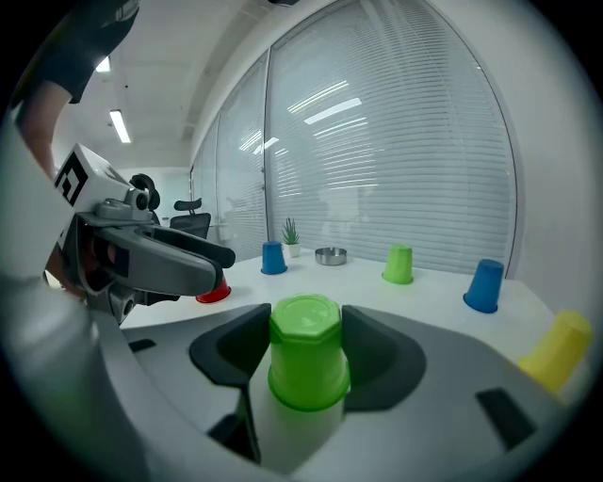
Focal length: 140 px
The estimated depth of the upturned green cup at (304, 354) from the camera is 7.3cm.
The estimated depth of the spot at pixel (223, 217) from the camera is 140.1cm.
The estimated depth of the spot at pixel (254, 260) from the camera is 45.3cm.
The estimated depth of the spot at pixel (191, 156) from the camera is 281.2cm.
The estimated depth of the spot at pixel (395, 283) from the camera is 26.6cm.
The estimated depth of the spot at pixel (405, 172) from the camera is 36.1cm.
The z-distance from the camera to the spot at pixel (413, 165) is 34.1cm.
